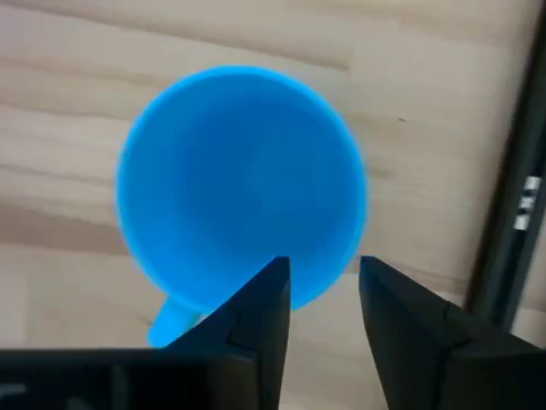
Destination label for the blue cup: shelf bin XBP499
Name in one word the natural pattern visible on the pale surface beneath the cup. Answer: Woodgrain
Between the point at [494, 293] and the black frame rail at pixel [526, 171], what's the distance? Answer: About 7.0cm
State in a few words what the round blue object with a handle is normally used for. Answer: Holding drinks
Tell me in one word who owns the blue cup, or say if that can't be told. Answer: Unknown
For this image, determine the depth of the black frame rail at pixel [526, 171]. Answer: About 18.9cm
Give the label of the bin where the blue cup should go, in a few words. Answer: Shelf bin XBP499
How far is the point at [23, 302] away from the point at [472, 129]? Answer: About 30.5cm
